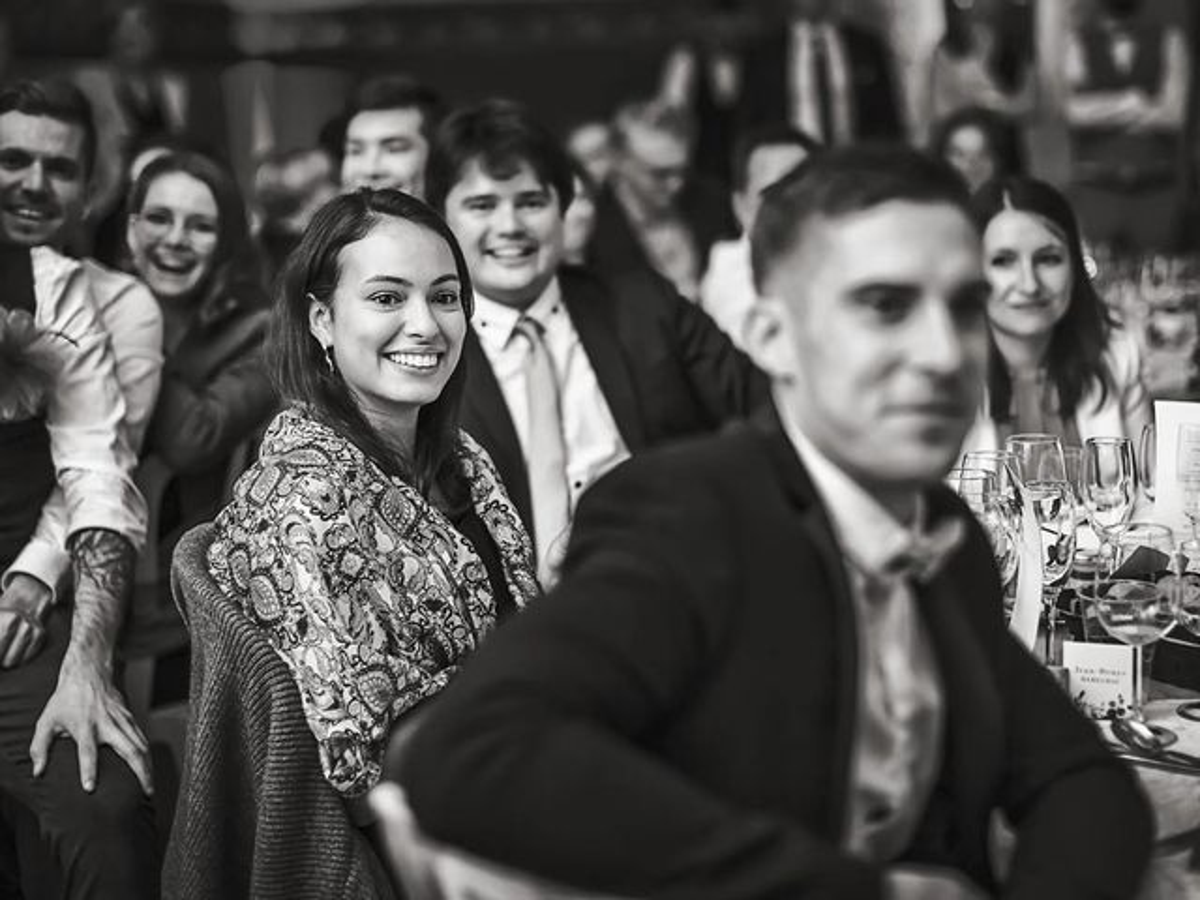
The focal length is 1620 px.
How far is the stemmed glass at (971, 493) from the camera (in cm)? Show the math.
Edges: (947, 483), (994, 483)
Physical size: about 6.4 cm
Apparent size = 994 - 947 = 47 px
Distance = focal length * physical size / apparent size = 1620 * 6.4 / 47 = 220.6 cm
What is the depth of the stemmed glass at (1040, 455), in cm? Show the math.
Edges: (1005, 451), (1064, 451)
Physical size: about 8.8 cm
Apparent size = 1064 - 1005 = 59 px
Distance = focal length * physical size / apparent size = 1620 * 8.8 / 59 = 241.6 cm
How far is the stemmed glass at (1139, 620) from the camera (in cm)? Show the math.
Edges: (1130, 527), (1140, 717)
Physical size: about 25.1 cm
Apparent size = sqrt((1140 - 1130)^2 + (717 - 527)^2) = 190 px
Distance = focal length * physical size / apparent size = 1620 * 25.1 / 190 = 214.0 cm
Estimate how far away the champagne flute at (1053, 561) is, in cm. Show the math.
Edges: (1047, 479), (1058, 665)
Physical size: about 25.6 cm
Apparent size = sqrt((1058 - 1047)^2 + (665 - 479)^2) = 186 px
Distance = focal length * physical size / apparent size = 1620 * 25.6 / 186 = 223.0 cm
